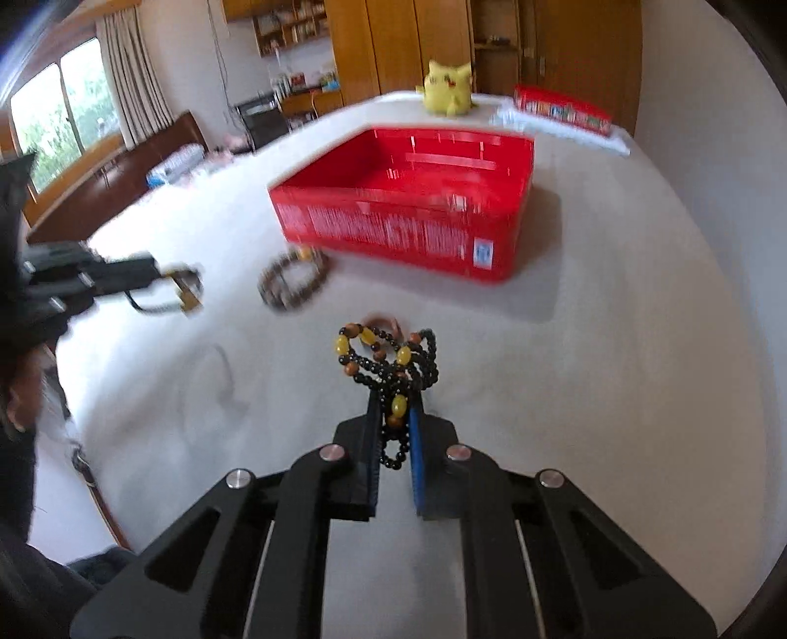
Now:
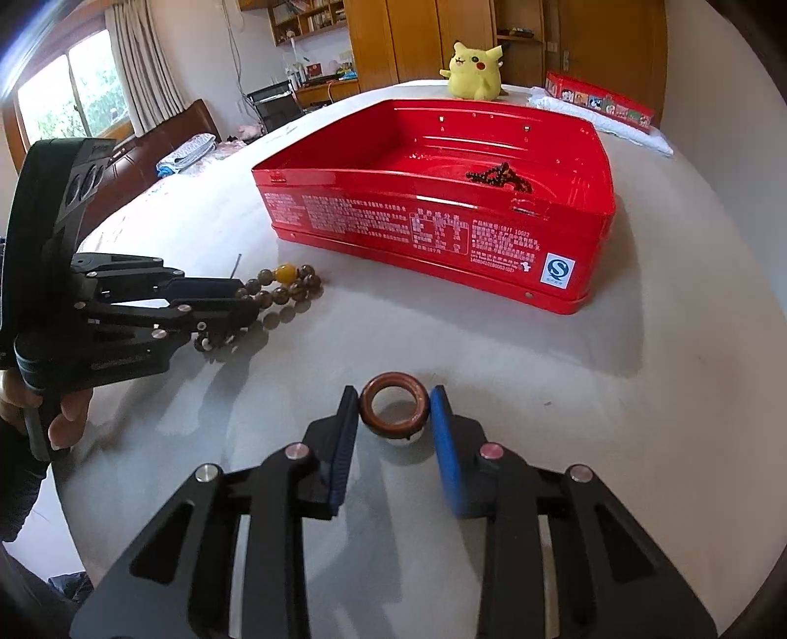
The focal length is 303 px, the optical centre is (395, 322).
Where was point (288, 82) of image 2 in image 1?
[273, 94]
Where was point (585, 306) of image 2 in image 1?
[510, 279]
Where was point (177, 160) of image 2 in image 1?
[168, 171]
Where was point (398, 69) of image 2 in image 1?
[380, 79]
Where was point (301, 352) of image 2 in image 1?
[313, 315]
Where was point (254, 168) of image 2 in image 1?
[271, 190]
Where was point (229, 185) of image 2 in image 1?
[235, 197]
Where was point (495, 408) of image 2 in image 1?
[441, 341]
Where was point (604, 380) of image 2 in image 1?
[522, 324]
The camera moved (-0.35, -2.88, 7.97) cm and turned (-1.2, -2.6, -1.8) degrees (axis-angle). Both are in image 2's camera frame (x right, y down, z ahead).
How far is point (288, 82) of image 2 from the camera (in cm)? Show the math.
In image 1: (273, 94)
Lens distortion: too large to triangulate
Estimated depth ≈ 161.1 cm
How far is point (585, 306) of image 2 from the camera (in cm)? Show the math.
In image 1: (510, 279)
Lens distortion: too large to triangulate
Estimated depth ≈ 15.3 cm
